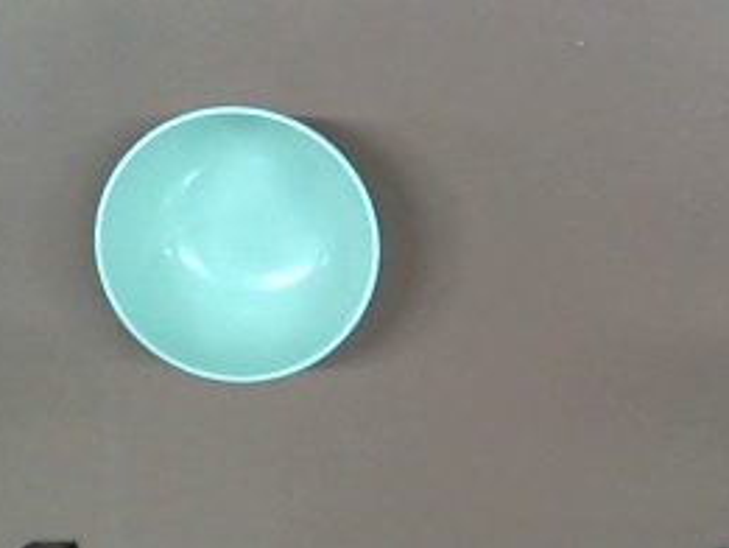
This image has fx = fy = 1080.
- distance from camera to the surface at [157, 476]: 0.619 m
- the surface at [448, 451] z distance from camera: 0.601 m
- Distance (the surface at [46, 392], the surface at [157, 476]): 0.075 m
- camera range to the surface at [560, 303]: 0.572 m
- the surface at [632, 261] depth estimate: 0.562 m
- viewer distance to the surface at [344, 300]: 0.546 m
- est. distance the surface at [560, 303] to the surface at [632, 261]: 0.044 m
